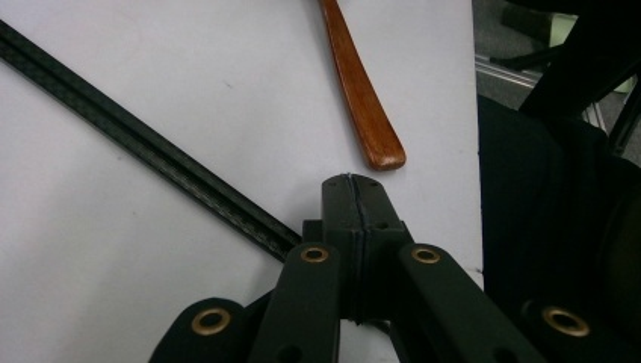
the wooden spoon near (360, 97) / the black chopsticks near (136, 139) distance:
85 mm
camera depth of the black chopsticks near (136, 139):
115 mm
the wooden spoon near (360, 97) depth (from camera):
132 mm
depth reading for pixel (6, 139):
109 mm
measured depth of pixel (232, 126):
126 mm
